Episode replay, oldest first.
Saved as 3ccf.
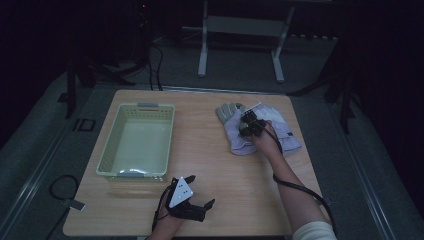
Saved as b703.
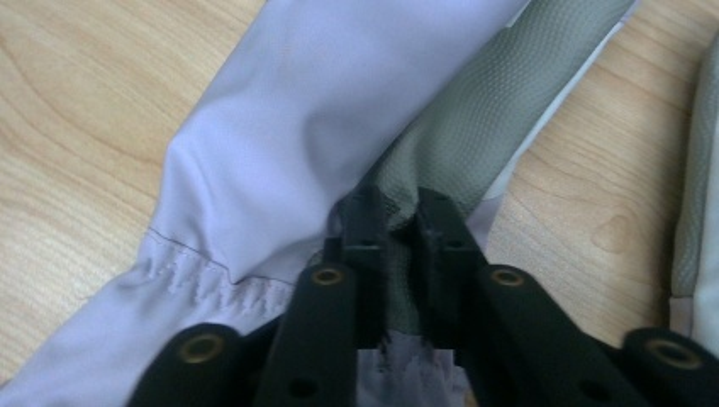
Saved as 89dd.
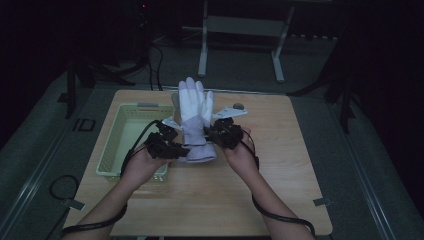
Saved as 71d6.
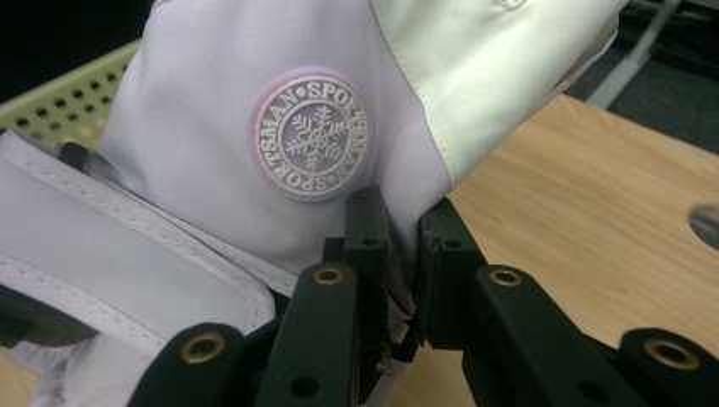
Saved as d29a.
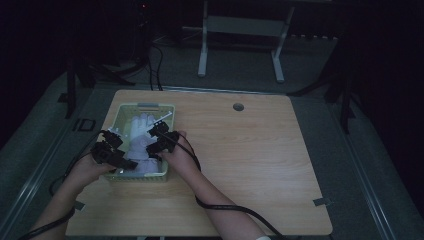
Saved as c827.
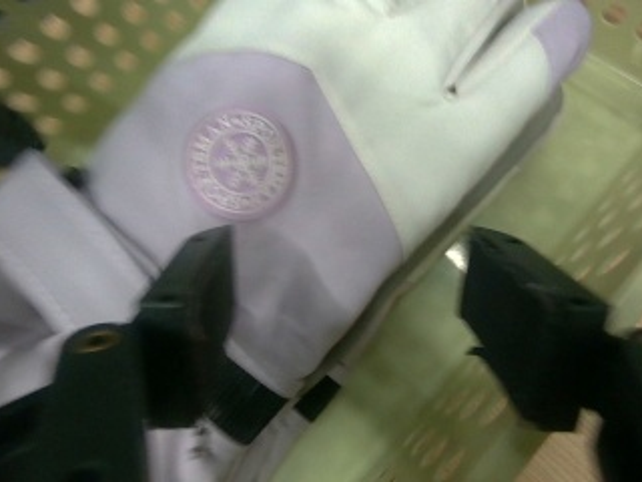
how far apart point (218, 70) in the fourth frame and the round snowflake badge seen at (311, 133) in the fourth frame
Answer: 2.6 cm
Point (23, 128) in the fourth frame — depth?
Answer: 29.1 cm
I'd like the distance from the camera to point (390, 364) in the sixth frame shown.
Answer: 16.2 cm
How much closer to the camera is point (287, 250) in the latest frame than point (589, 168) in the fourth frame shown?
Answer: 23.4 cm
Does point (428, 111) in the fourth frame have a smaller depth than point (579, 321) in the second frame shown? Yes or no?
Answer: yes
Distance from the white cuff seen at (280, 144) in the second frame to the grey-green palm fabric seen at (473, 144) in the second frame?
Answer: 5.8 cm
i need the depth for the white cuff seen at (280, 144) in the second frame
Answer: 8.4 cm
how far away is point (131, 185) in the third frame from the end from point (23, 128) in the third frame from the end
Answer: 28.9 cm
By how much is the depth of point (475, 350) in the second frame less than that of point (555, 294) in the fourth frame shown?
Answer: 19.4 cm
